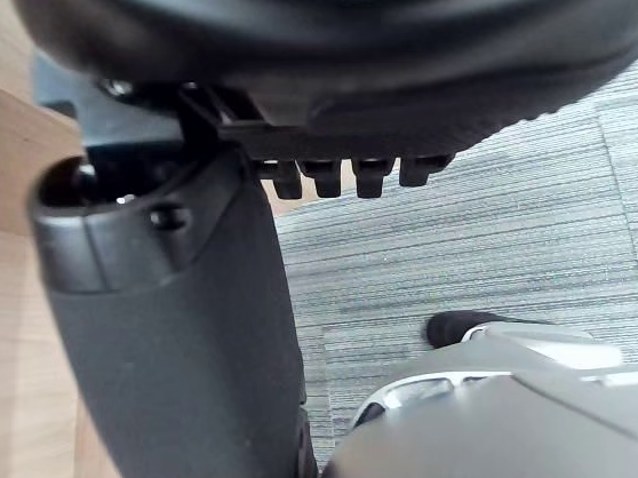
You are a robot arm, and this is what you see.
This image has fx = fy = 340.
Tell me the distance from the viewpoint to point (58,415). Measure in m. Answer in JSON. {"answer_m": 0.616}
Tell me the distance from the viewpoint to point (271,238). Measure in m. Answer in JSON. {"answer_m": 0.081}
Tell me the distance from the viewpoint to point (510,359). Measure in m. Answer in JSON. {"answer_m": 0.145}
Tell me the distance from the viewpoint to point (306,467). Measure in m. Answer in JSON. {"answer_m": 0.088}
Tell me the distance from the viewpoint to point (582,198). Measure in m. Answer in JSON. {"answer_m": 0.518}
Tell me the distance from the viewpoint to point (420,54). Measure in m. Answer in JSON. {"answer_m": 0.045}
